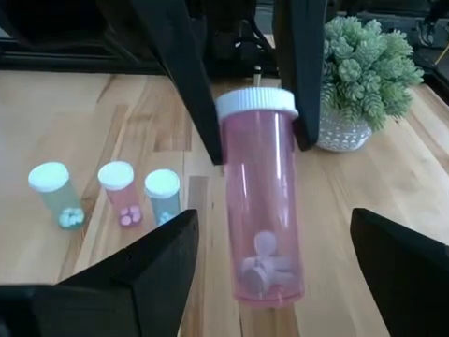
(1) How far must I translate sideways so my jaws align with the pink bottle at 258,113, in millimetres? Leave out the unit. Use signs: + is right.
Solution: -8
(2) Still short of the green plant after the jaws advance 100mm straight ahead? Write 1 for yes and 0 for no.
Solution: 1
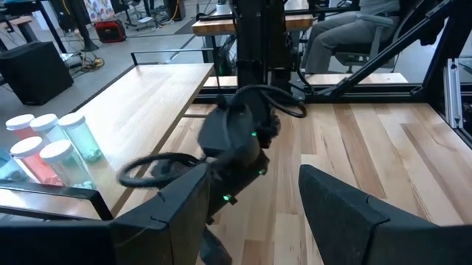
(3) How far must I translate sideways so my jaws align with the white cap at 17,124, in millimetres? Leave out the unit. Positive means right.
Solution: -262
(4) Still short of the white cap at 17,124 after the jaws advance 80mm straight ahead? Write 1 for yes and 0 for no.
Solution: 1
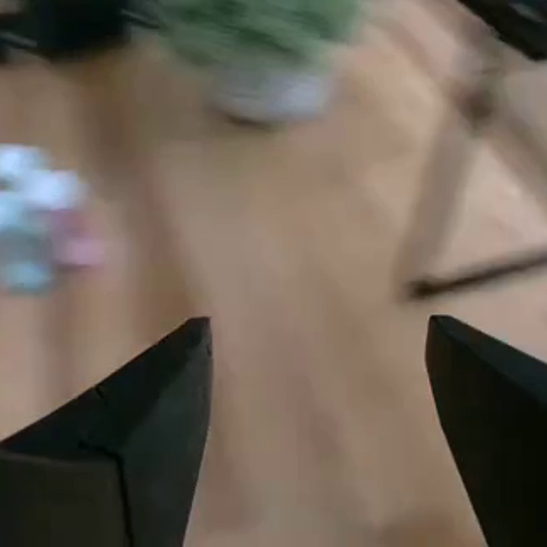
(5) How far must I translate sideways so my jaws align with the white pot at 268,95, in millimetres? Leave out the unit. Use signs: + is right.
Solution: -18
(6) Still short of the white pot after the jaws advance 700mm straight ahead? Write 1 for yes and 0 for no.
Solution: 0
